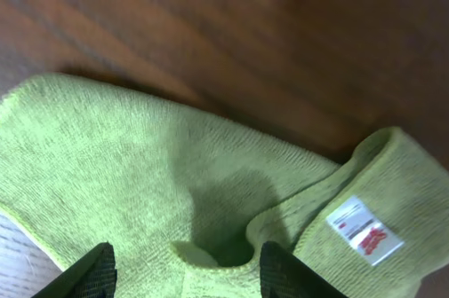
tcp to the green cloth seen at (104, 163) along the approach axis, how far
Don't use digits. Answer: fifty-five millimetres
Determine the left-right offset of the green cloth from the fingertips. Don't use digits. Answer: thirty-nine millimetres to the left
